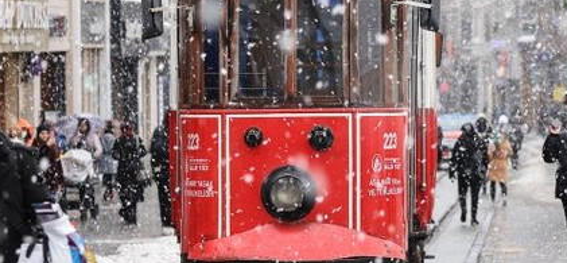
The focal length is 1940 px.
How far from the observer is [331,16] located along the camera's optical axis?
1356 centimetres

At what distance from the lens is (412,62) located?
46.6 feet

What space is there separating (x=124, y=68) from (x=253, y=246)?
114ft

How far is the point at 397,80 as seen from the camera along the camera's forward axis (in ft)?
45.2

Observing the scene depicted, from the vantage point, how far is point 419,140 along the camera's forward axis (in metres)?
14.9

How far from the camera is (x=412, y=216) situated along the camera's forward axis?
48.0ft

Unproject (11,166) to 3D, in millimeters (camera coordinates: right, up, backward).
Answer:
(-1213, -156, -8665)

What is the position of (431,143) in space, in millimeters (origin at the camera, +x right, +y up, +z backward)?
(1242, -102, -16283)

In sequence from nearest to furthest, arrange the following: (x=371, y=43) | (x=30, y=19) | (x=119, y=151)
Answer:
(x=371, y=43)
(x=119, y=151)
(x=30, y=19)

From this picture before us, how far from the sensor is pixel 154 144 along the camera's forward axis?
24.7 m

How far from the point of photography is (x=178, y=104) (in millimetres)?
14033

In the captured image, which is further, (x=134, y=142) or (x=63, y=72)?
(x=63, y=72)

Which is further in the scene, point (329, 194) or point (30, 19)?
point (30, 19)

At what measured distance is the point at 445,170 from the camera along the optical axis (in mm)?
49174

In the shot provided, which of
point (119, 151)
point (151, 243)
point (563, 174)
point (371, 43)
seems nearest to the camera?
point (371, 43)

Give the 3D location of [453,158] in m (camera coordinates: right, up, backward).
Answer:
(2.45, -0.39, -28.01)

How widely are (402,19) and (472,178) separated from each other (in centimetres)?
1290

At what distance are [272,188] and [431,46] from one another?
11.5 ft

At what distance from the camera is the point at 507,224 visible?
87.7 feet

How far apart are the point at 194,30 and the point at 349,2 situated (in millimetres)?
1117

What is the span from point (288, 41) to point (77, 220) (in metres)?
14.1

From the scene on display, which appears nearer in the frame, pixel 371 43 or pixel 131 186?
pixel 371 43

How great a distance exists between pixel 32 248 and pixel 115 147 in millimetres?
18475
